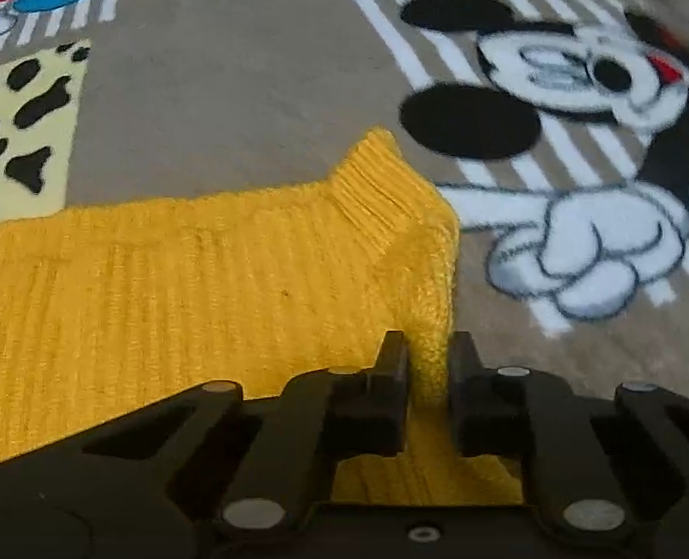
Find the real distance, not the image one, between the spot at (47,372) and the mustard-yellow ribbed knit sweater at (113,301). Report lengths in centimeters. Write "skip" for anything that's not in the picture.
3.8 centimeters
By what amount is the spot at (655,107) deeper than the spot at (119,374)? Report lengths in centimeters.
7.3 centimeters
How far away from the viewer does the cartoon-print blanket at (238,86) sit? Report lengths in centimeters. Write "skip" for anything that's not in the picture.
29.1 centimeters
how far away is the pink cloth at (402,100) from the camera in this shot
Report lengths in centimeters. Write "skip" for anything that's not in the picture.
skip
